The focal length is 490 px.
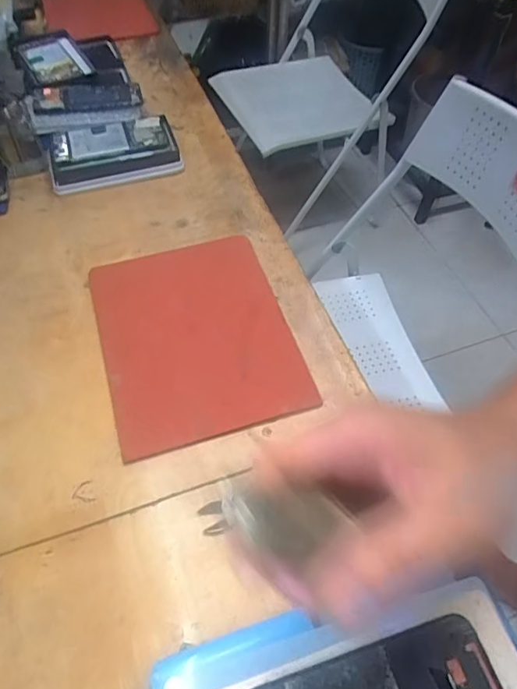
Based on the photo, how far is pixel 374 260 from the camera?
1.514m

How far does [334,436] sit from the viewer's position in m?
0.201

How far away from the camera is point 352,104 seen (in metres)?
1.214

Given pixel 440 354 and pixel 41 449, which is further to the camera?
pixel 440 354

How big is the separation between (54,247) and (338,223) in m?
1.220

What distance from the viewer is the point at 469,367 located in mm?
1345

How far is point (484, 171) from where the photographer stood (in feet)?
2.189

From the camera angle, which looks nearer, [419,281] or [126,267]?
[126,267]

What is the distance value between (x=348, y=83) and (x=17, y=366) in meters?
1.152

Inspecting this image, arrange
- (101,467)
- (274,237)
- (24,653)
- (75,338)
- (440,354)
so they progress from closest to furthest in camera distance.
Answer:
(24,653)
(101,467)
(75,338)
(274,237)
(440,354)

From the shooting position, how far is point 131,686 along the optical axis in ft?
1.218

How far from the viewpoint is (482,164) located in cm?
66.5

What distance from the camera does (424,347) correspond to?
1.351 meters

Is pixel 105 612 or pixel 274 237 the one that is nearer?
pixel 105 612

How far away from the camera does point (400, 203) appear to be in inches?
61.99

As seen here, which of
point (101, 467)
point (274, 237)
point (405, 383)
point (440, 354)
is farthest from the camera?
point (440, 354)

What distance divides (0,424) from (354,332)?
0.617m

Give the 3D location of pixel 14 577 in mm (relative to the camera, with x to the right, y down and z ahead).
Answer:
(-198, 189, 404)

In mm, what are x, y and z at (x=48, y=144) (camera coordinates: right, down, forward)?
(-287, -274, 658)

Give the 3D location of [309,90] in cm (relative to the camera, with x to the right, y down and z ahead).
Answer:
(12.4, -62.2, 117.5)

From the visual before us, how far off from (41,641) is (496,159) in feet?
2.388

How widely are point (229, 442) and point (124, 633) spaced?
0.175 m

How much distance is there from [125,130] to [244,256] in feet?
0.879
